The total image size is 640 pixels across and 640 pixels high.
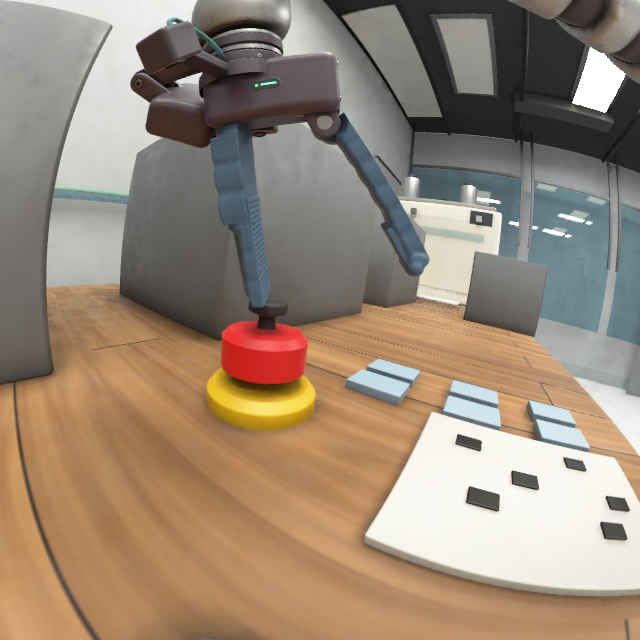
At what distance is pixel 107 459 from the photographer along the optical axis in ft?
0.507

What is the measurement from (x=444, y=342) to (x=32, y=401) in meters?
0.831

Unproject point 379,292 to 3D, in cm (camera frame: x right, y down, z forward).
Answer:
(26.5, -12.3, 124.2)

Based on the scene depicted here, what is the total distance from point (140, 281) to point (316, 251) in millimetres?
466

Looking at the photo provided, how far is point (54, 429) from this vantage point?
157mm

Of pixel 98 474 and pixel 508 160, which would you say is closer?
pixel 98 474

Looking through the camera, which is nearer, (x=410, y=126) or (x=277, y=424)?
(x=277, y=424)

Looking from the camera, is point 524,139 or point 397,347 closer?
point 397,347

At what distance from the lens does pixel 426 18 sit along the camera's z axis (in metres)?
1.697

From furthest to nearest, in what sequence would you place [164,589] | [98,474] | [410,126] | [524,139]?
[410,126], [524,139], [98,474], [164,589]

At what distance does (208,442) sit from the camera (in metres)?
0.212

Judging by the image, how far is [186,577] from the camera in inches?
3.57

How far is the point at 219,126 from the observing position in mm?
162

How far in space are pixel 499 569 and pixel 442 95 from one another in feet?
17.051

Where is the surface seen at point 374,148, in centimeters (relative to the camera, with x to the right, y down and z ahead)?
(76.2, -239.8, 341.9)

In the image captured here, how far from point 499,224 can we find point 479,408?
226.0cm

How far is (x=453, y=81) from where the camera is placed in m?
2.737

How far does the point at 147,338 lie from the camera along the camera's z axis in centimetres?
42.5

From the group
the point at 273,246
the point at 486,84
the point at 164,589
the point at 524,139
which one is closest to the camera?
the point at 164,589

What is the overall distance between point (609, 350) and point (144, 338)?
6309 mm

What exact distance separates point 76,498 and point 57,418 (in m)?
0.108

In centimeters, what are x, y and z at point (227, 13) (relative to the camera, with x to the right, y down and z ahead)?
(-6.2, -20.7, 10.2)

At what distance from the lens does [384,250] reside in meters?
1.208
